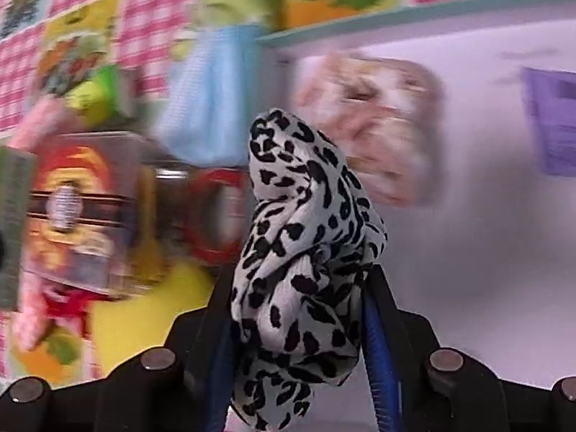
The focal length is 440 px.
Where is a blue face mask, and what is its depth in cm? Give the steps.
Location: (201, 124)
Opposite edges: (197, 165), (216, 27)
Apparent size = sqrt((216 - 197)**2 + (165 - 27)**2) = 139 px
True size ~ 9.1 cm
Distance from the camera = focal length * true size / apparent size = 440 * 9.1 / 139 = 28.8 cm
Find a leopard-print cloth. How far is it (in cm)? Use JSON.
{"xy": [317, 235], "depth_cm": 9.6}
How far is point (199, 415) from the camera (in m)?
0.067
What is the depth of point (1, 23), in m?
0.455
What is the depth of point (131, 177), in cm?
24.4
